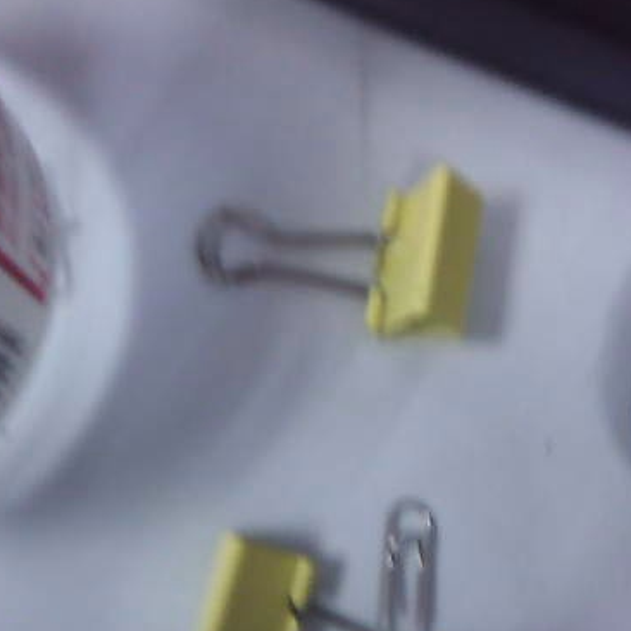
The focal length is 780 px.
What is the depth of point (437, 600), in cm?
12.8
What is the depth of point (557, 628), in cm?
12.6
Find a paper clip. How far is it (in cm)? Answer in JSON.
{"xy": [423, 245], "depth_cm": 12.8}
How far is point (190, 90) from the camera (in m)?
0.15
